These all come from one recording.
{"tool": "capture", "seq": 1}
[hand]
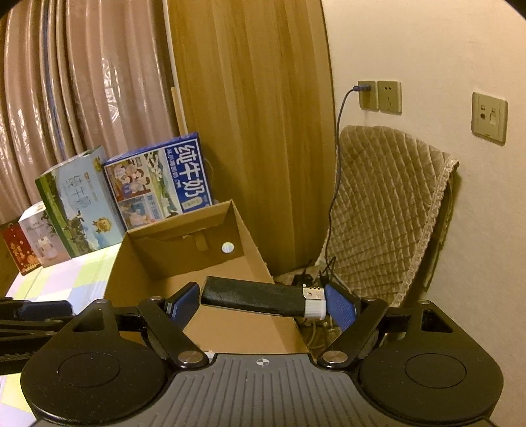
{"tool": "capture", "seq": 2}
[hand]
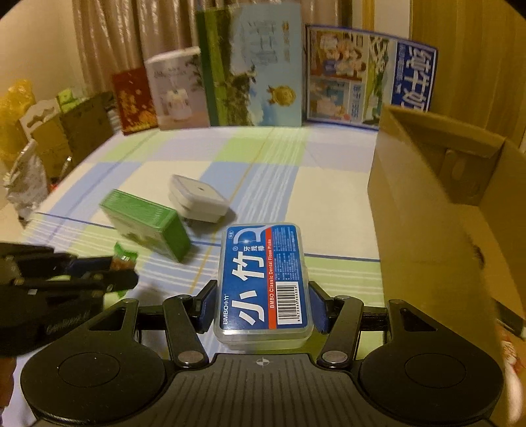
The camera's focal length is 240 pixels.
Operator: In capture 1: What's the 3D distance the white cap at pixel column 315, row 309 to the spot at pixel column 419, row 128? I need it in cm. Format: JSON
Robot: {"value_cm": 56.9}
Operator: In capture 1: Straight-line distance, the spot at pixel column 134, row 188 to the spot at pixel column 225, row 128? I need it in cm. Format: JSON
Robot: {"value_cm": 31.9}
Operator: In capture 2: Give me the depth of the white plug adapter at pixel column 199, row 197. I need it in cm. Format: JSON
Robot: {"value_cm": 25.2}
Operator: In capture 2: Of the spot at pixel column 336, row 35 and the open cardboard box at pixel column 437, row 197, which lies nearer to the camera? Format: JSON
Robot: {"value": "open cardboard box at pixel column 437, row 197"}
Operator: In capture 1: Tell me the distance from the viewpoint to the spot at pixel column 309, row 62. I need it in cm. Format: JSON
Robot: {"value_cm": 66.3}
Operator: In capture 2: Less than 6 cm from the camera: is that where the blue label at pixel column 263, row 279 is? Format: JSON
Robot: {"value": false}
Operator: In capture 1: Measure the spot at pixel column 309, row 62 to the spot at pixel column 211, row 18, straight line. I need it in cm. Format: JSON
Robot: {"value_cm": 34.3}
